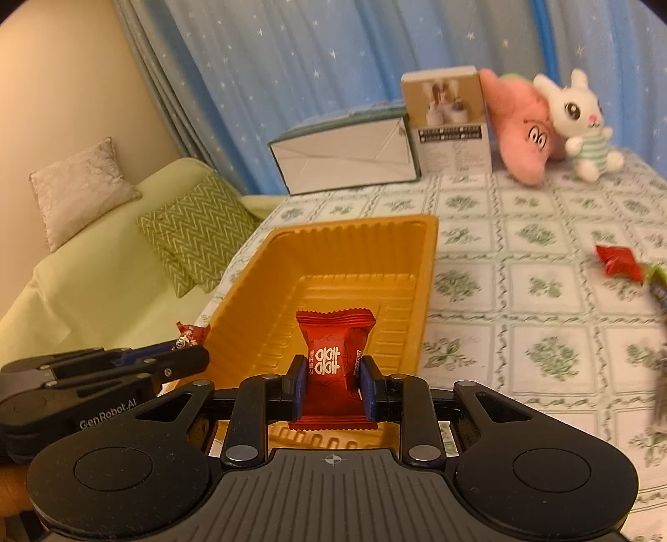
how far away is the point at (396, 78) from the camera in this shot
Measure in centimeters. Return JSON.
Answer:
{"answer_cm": 71.8}
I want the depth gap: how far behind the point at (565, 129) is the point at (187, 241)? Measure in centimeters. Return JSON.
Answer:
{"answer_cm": 74.1}
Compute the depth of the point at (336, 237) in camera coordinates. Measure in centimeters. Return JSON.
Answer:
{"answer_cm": 36.7}
